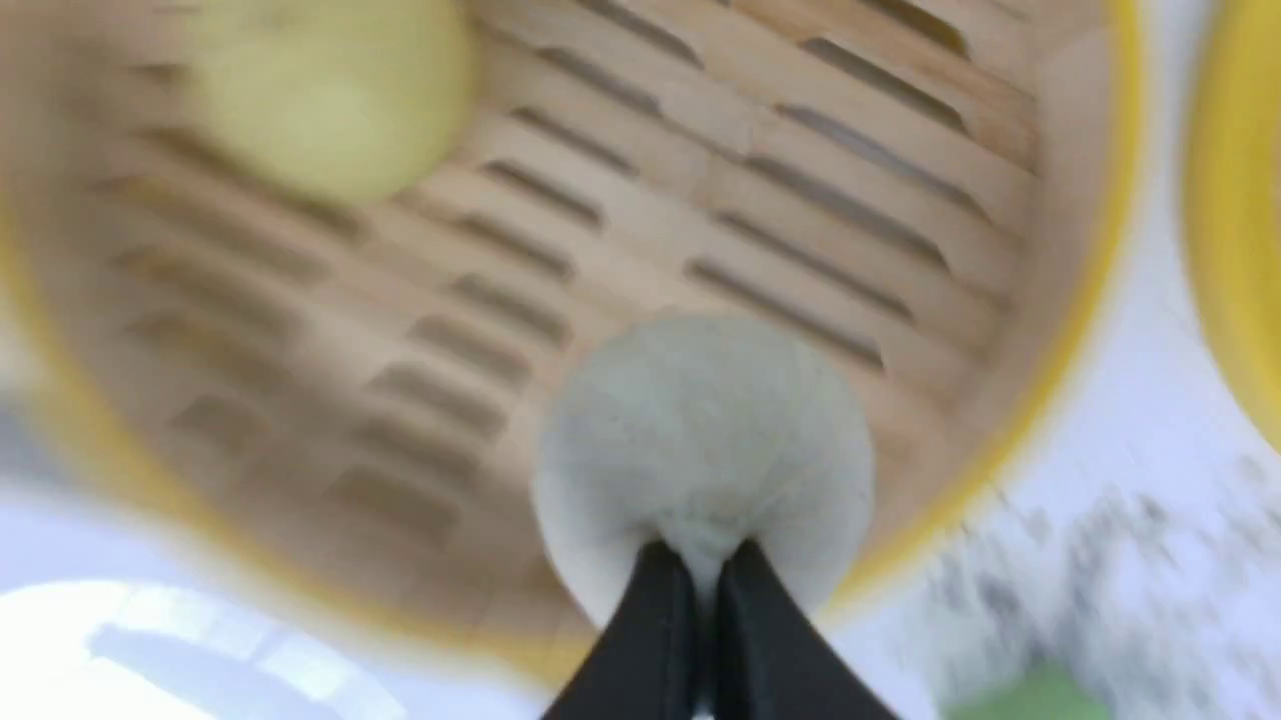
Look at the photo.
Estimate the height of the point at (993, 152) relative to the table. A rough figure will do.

approx. 3 centimetres

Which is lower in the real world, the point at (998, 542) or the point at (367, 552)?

the point at (998, 542)

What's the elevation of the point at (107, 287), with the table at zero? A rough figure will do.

approx. 3 centimetres

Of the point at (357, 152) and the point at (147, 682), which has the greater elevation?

the point at (357, 152)

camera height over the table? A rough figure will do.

approx. 24 centimetres

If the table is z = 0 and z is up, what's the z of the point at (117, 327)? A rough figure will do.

approx. 3 centimetres

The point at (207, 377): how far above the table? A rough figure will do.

approx. 2 centimetres

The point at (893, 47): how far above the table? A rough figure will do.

approx. 3 centimetres

